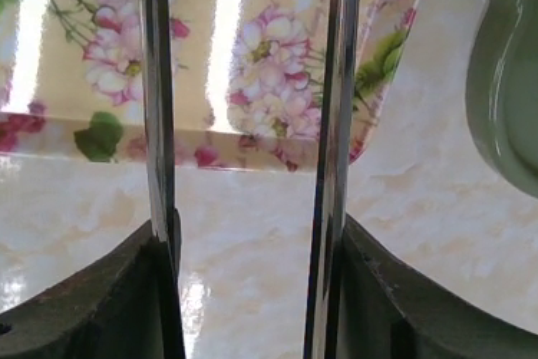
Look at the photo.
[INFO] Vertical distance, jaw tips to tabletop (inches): 4
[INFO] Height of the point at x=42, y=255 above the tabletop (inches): 0
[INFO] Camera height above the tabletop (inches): 9
